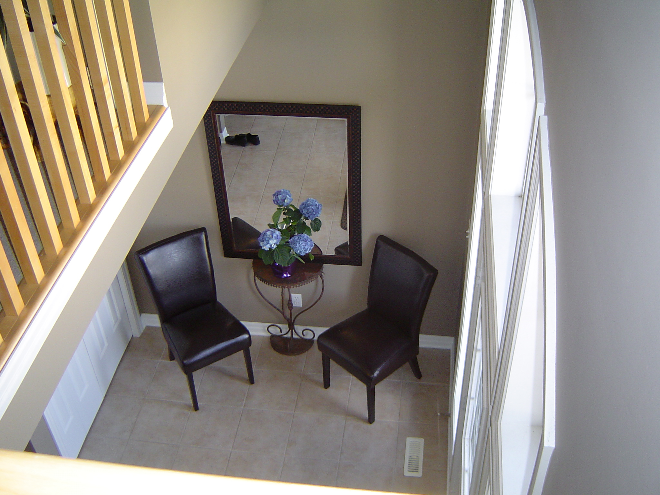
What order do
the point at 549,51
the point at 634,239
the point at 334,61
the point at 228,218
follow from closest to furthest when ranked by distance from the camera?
the point at 634,239, the point at 549,51, the point at 334,61, the point at 228,218

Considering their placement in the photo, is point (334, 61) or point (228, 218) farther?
point (228, 218)

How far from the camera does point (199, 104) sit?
6.80 ft

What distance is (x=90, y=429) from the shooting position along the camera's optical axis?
12.1ft

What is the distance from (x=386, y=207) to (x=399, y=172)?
0.26 metres

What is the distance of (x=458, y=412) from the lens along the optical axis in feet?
10.1

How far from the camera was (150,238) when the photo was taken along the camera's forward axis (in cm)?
400

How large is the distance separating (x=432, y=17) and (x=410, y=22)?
0.11 m

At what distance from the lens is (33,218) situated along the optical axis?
125 centimetres

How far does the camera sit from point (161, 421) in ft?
12.2

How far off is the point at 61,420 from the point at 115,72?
8.47 ft

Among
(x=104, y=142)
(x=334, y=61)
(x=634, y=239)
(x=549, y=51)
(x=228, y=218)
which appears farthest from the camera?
(x=228, y=218)

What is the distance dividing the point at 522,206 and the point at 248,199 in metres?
2.40

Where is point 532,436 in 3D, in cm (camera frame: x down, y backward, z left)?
(44, -134, -47)

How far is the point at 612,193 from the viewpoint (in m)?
0.63

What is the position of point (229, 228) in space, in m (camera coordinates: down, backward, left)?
(-0.12, -3.80, 0.66)

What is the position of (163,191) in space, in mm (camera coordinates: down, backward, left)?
(-366, -3750, 1091)

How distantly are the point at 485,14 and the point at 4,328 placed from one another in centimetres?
258

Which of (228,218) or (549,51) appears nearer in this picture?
(549,51)

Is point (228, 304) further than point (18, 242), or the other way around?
point (228, 304)

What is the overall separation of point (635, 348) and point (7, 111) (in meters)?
1.12

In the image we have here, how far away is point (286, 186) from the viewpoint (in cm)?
365

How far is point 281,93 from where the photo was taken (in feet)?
10.8
